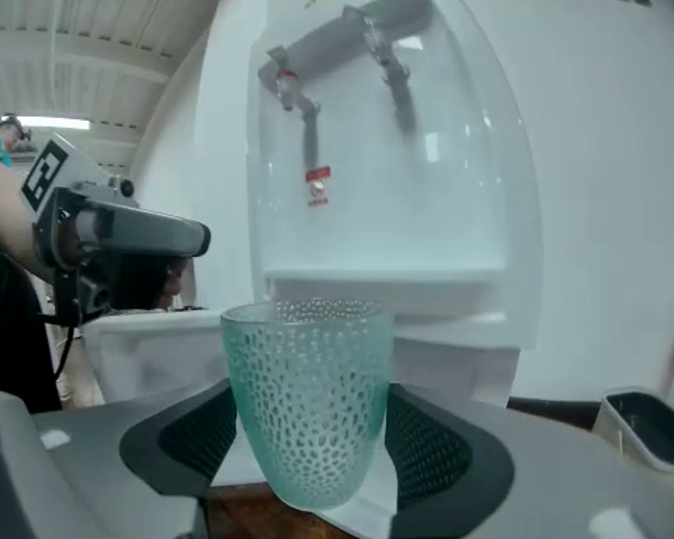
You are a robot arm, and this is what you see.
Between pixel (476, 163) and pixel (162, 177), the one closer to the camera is pixel (476, 163).
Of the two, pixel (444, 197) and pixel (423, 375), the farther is pixel (423, 375).
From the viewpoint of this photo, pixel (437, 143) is 16.8 centimeters away.
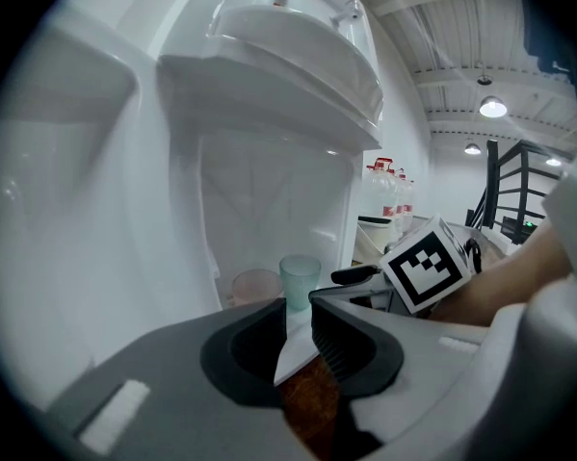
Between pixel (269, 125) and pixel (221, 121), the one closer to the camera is pixel (221, 121).
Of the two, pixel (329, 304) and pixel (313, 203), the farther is pixel (313, 203).
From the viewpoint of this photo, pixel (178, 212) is 9.3 centimeters away.
